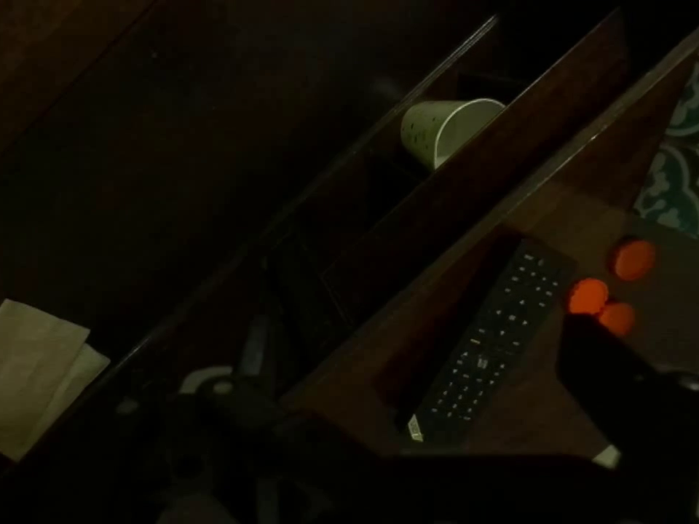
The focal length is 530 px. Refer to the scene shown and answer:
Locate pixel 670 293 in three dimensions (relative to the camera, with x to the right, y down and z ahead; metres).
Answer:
(0.247, 0.025, 0.427)

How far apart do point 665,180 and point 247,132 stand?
35.9cm

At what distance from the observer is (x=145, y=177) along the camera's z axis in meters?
0.518

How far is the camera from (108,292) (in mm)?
554

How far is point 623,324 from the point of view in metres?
0.424

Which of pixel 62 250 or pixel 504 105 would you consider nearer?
pixel 504 105

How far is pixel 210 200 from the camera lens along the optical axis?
54.7 cm

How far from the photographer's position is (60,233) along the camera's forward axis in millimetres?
515

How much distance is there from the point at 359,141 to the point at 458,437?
31.4 centimetres

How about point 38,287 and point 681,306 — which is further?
point 38,287

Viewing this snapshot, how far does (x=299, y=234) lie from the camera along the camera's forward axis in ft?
1.814

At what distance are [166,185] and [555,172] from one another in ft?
1.192

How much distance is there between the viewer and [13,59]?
1.456 feet

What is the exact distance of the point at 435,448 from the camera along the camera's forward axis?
1.350ft

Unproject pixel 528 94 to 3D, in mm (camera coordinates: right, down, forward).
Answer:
(141, -133, 432)

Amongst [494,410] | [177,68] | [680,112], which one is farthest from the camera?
[177,68]

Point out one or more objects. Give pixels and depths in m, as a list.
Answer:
- speckled cup (445, 131): 0.471 m

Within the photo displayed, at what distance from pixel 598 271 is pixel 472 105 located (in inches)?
6.69
